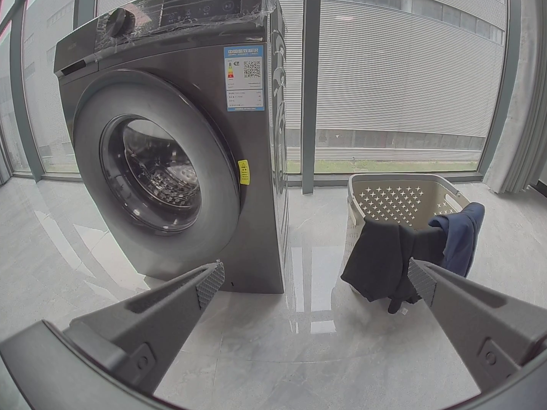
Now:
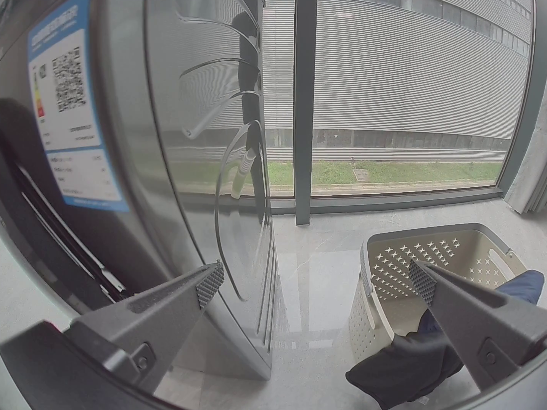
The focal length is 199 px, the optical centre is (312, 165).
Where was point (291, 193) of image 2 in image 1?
[298, 171]
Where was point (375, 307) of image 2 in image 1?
[355, 207]
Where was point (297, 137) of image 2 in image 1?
[304, 121]
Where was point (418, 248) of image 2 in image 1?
[390, 191]
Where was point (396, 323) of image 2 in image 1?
hidden
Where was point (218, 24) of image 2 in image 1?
[278, 52]
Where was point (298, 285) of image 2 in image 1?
[305, 233]
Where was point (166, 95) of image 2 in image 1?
[272, 79]
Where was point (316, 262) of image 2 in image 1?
[318, 218]
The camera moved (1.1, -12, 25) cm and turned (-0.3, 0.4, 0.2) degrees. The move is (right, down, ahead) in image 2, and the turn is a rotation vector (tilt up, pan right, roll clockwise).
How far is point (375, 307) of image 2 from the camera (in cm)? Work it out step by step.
Match in image 1: (355, 207)
Lens distortion: too large to triangulate
Estimated depth: about 26.7 cm
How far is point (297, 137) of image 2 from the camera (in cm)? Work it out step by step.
Match in image 1: (304, 121)
Lens distortion: small
Corrected for the turn = (304, 121) rotated by (0.3, -0.4, -0.2) degrees = (302, 120)
Parallax in y = 120 - 137 = -17 px
Pixels from centre = 120 - 165 = -45 px
Depth = (focal length * move down - pixels from centre * move ahead) / parallax = (199 * (-12) - (-45) * 25) / (-17) = (-2388 - (-1125)) / (-17) = -1263 / (-17) = 74.3 cm
